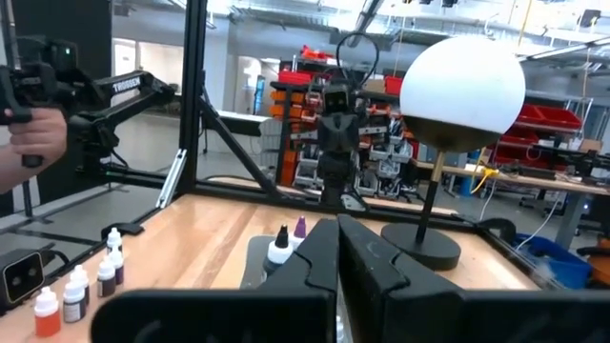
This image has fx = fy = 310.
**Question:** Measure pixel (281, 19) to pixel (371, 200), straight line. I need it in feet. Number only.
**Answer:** 14.4

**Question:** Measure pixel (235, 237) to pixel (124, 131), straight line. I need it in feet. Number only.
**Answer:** 12.8

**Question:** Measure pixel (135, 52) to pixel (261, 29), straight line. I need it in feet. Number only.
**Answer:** 5.8

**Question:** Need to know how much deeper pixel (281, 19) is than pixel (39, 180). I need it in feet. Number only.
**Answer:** 7.4

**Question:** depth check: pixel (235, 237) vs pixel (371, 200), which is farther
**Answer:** pixel (371, 200)

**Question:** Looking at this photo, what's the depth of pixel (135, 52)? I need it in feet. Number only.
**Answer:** 13.8

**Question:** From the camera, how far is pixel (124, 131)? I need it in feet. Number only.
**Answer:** 12.4

